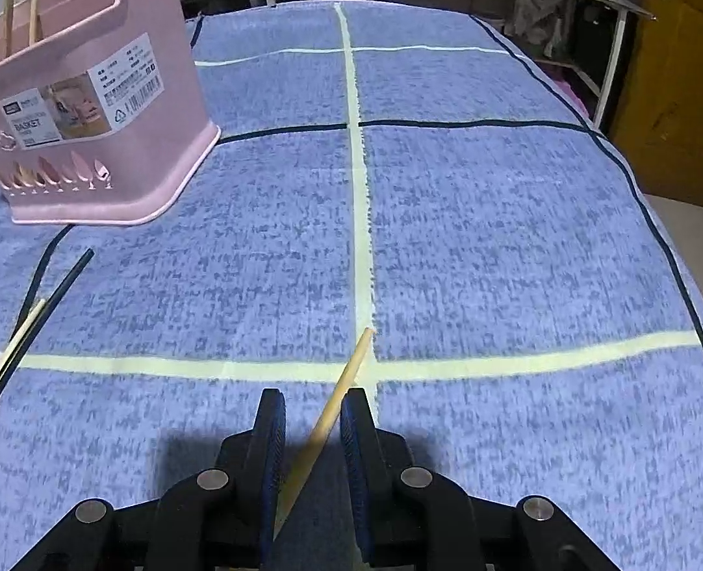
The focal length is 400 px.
- Check if pixel x=489, y=410 is closer to camera than pixel x=123, y=515.
A: Yes
B: No
- B
- Pixel x=483, y=114 — depth?
A: 5.0 in
B: 16.8 in
C: 9.2 in
- C
- What's the camera's distance to pixel x=398, y=17?
A: 15.0 in
B: 10.3 in
- A
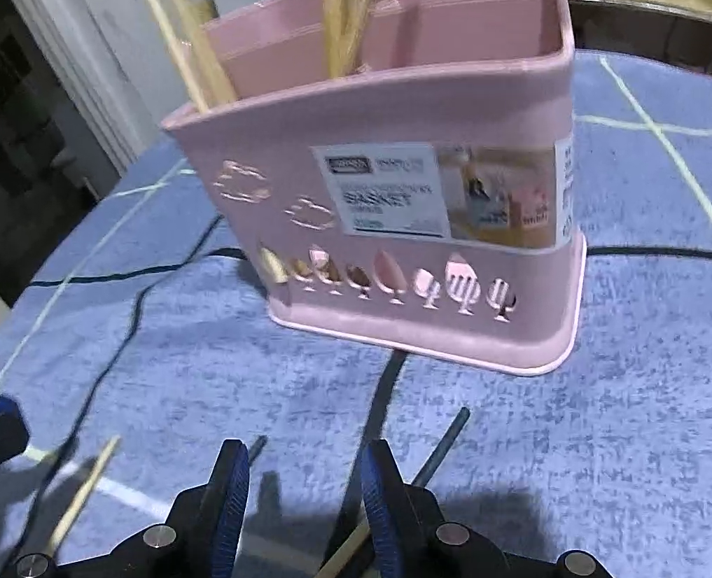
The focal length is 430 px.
- Check if pixel x=38, y=236 is closer to camera than pixel x=344, y=454.
A: Yes
B: No
- B
- Pixel x=42, y=355 — depth?
A: 10.2 in
B: 5.7 in
C: 3.2 in
D: 1.8 in
- A
- What's the camera's distance to pixel x=591, y=57?
A: 14.1 in
B: 8.8 in
C: 3.5 in
D: 5.5 in
- A
